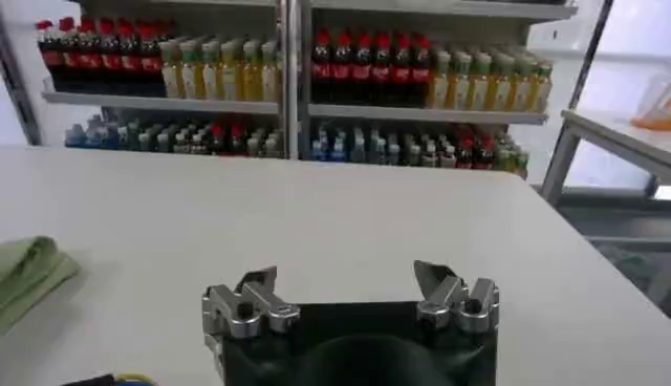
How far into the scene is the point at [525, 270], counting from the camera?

About 15.1 in

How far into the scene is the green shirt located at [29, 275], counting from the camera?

About 12.9 in

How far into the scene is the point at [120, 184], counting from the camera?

About 20.4 in

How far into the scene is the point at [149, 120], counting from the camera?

About 58.7 in

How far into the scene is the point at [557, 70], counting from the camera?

About 66.5 in

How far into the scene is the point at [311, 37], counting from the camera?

About 47.2 in

